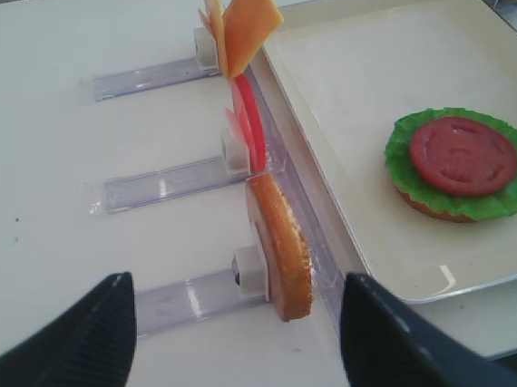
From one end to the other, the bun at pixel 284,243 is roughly 9.0 centimeters.
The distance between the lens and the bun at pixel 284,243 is 24.9 centimeters.
